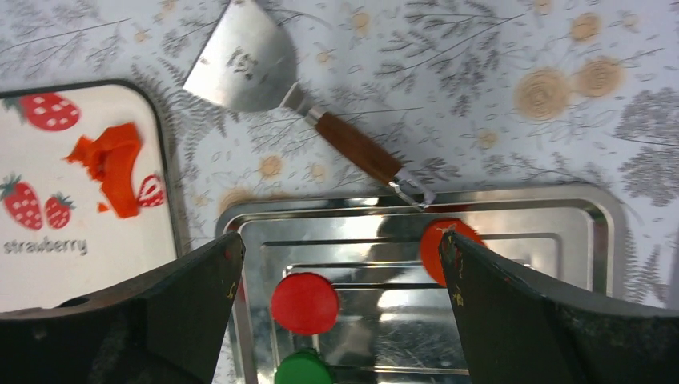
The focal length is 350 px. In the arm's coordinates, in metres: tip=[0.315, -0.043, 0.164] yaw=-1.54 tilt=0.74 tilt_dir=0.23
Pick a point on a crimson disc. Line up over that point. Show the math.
Crimson disc: at (303, 302)
Spot straight below the gripper: (376, 189)
Error right in the picture ≈ -0.067 m
Error up in the picture ≈ -0.109 m
Picture right, in the arm's axes = (cos(yaw), sin(yaw)) = (cos(-1.54), sin(-1.54)) = (0.031, -1.000)
Picture up, in the arm's axes = (-sin(yaw), cos(yaw)) = (1.000, 0.031)
Move = error right × picture right + error up × picture up = -0.067 × (0.031, -1.000) + (-0.109) × (1.000, 0.031) = (-0.111, 0.064) m
Goal = tip + move = (0.315, -0.043) + (-0.111, 0.064) = (0.204, 0.021) m
Length of the move = √((-0.111)² + 0.064²) = 0.128 m
Lined up before the move (within 0.02 m)? 0.128 ≥ 0.02, so no
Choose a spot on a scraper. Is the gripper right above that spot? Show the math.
Scraper: at (248, 65)
Spot straight below the gripper: (376, 189)
Error right in the picture ≈ -0.108 m
Error up in the picture ≈ 0.106 m
Picture right, in the arm's axes = (cos(yaw), sin(yaw)) = (cos(-1.54), sin(-1.54)) = (0.031, -1.000)
Picture up, in the arm's axes = (-sin(yaw), cos(yaw)) = (1.000, 0.031)
Move = error right × picture right + error up × picture up = -0.108 × (0.031, -1.000) + 0.106 × (1.000, 0.031) = (0.103, 0.111) m
Goal = tip + move = (0.315, -0.043) + (0.103, 0.111) = (0.418, 0.068) m
Length of the move = √(0.103² + 0.111²) = 0.151 m
Lined up (within 0.02 m)? 0.151 ≥ 0.02, so no
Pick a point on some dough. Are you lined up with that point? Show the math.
Dough: at (112, 169)
Spot straight below the gripper: (376, 189)
Error right in the picture ≈ -0.258 m
Error up in the picture ≈ 0.017 m
Picture right, in the arm's axes = (cos(yaw), sin(yaw)) = (cos(-1.54), sin(-1.54)) = (0.031, -1.000)
Picture up, in the arm's axes = (-sin(yaw), cos(yaw)) = (1.000, 0.031)
Move = error right × picture right + error up × picture up = -0.258 × (0.031, -1.000) + 0.017 × (1.000, 0.031) = (0.009, 0.259) m
Goal = tip + move = (0.315, -0.043) + (0.009, 0.259) = (0.324, 0.216) m
Length of the move = √(0.009² + 0.259²) = 0.259 m
Lined up (within 0.02 m)? 0.259 ≥ 0.02, so no
